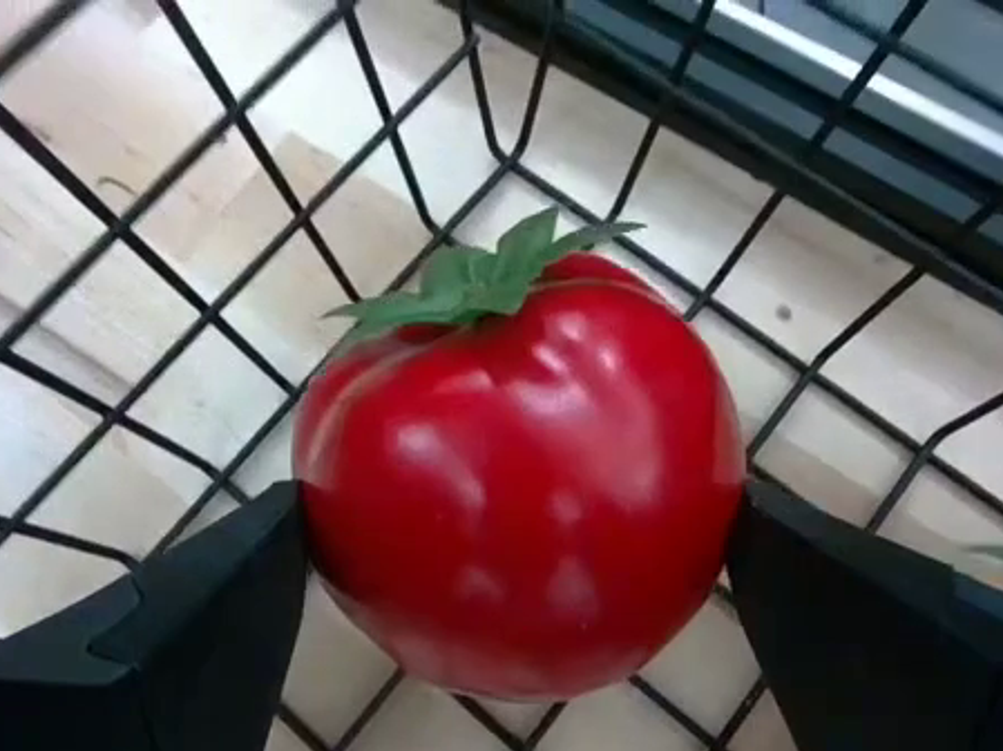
- width of the red tomato seen at x=521, y=461 in scene: 0.06 m
- measured depth of the red tomato seen at x=521, y=461: 0.09 m
